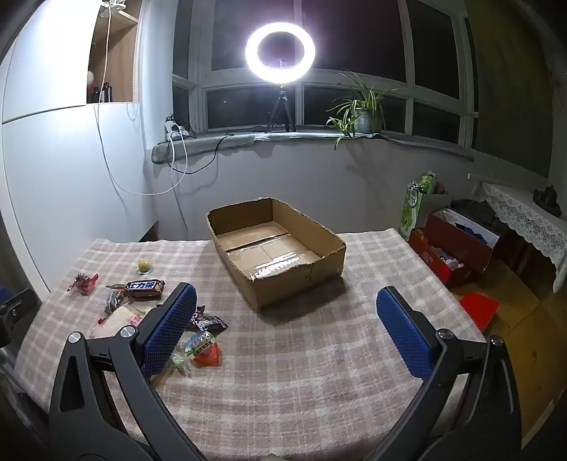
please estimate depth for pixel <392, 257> Depth: 15.2 in.
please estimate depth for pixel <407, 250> Depth: 15.7 in.
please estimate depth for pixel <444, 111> Depth: 52.5 in.
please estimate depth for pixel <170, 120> Depth: 33.5 in.
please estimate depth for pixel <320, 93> Depth: 51.7 in.
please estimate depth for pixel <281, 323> Depth: 10.6 in.
